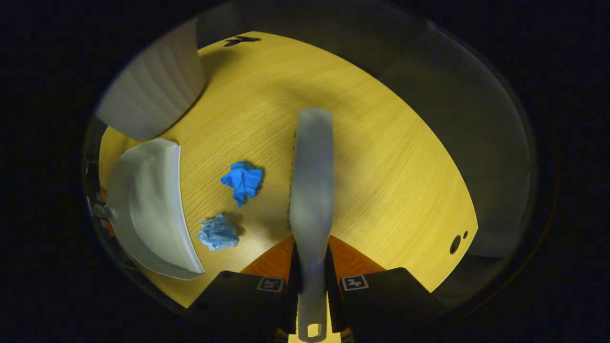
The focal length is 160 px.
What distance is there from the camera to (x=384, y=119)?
192mm

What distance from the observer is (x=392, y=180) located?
6.93 inches

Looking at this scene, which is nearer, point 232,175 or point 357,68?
point 232,175

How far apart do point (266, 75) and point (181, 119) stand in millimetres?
149

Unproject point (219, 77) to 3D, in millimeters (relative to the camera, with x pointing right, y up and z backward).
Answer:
(-143, 183, -175)

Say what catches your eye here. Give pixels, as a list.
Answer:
- small broom [310,181]

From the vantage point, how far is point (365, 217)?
0.542 feet

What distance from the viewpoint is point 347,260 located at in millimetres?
86

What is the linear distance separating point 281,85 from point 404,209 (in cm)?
26.0

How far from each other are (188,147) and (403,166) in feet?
0.950

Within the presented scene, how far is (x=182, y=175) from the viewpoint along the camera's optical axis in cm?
14.7

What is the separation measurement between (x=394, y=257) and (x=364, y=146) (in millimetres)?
180

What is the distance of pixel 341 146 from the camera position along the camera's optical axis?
0.174m

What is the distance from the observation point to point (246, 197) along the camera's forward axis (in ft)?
0.503

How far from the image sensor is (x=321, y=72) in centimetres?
19.6

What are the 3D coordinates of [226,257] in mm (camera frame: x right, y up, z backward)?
(-95, -111, -140)

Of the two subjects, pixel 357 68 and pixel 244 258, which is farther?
pixel 357 68
